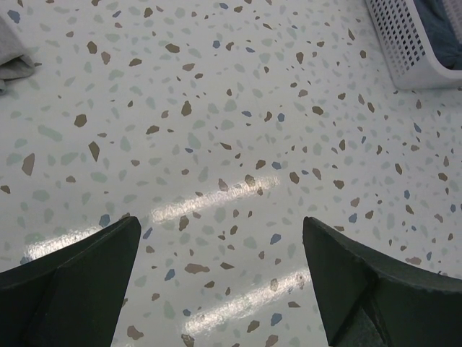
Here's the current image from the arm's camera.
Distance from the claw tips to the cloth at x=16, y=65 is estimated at 37.0 centimetres.
